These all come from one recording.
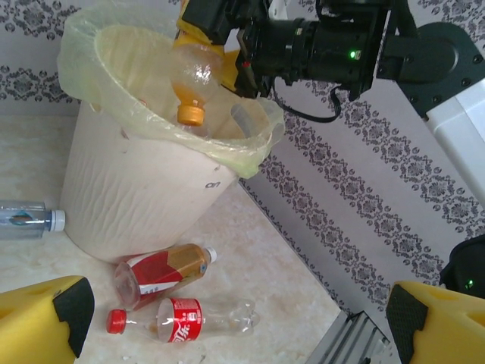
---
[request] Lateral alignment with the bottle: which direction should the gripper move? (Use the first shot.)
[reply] left
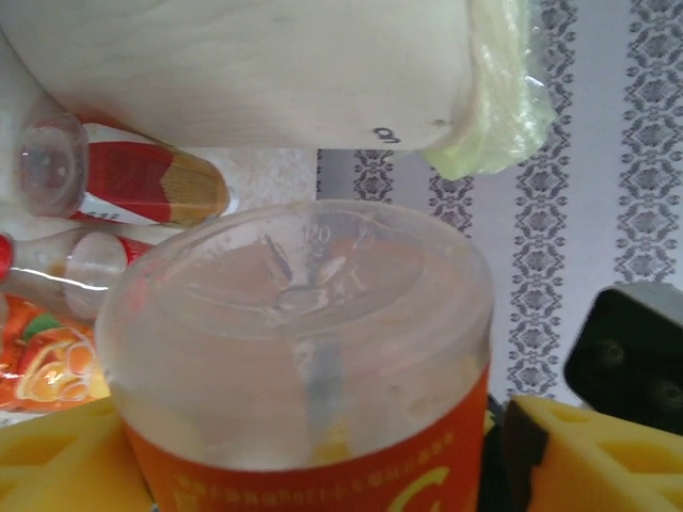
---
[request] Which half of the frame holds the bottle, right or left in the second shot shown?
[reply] left
